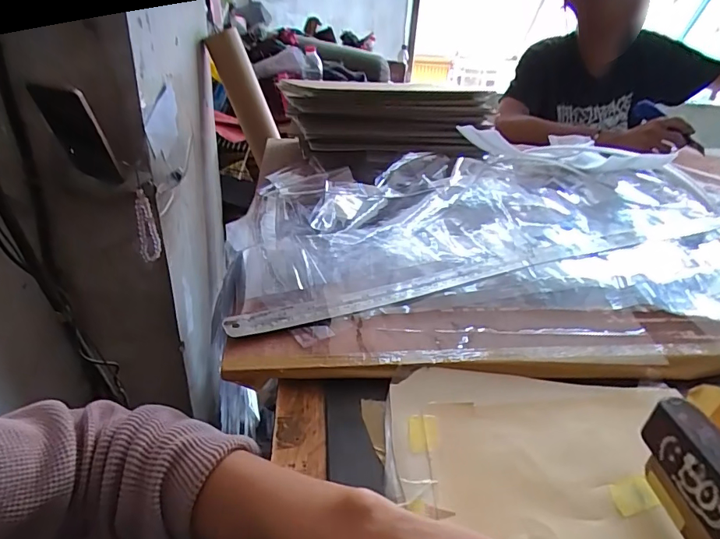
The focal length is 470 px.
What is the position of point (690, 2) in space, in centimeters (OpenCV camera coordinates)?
(148.5, -119.8, 210.0)

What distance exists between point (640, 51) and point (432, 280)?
1037 millimetres

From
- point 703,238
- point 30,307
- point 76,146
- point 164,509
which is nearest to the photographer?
point 164,509

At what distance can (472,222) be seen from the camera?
57.3 cm

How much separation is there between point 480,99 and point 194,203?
62.4cm

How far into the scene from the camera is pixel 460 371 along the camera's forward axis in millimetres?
359

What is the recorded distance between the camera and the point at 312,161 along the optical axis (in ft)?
2.50

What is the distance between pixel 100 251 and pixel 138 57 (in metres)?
0.31

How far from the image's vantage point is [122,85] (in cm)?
66.9

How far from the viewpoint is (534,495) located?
28.2 cm

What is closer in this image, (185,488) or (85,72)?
(185,488)

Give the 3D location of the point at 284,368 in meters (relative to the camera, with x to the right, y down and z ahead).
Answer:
(-0.055, 0.072, 0.340)

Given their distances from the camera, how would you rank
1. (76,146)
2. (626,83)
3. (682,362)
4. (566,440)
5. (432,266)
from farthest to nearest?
(626,83)
(76,146)
(432,266)
(682,362)
(566,440)

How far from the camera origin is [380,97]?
0.75 meters

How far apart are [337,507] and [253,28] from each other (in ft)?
5.51

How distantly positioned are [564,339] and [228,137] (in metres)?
1.01

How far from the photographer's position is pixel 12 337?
73.1cm

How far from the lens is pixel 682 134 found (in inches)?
33.40

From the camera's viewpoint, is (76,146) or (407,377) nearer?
(407,377)

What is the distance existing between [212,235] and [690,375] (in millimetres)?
974

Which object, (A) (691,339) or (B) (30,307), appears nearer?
(A) (691,339)

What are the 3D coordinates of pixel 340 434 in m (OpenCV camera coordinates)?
(-0.014, 0.112, 0.319)

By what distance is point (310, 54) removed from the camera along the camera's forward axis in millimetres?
1381
